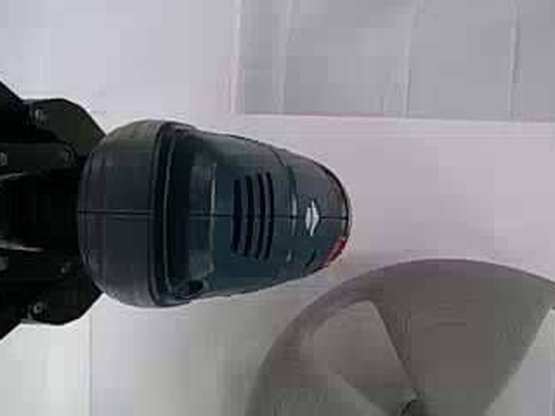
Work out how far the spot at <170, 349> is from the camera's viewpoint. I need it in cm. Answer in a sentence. Seen from the camera, the spot at <170, 349> lies at a depth of 32.9 cm.
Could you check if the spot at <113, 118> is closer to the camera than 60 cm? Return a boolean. true
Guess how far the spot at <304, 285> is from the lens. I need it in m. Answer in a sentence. Measured from the camera, the spot at <304, 285> is 0.313 m away.
